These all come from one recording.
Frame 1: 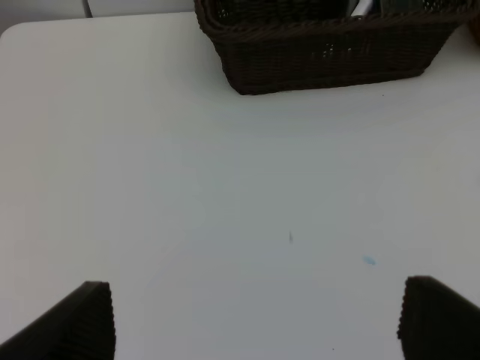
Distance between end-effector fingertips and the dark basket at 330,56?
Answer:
41.7 cm
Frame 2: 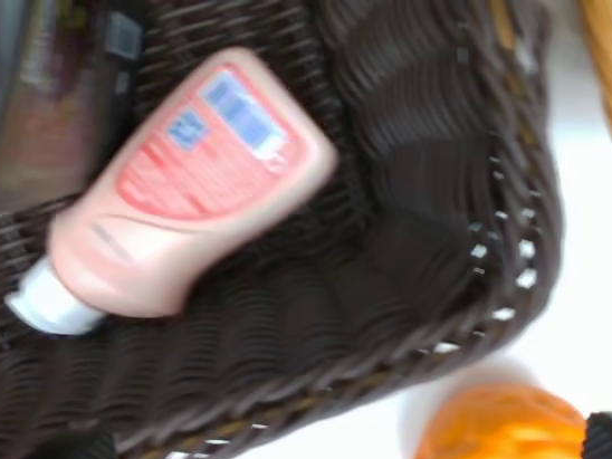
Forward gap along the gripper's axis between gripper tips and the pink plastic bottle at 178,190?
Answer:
9.7 cm
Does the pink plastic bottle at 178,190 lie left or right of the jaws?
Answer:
Left
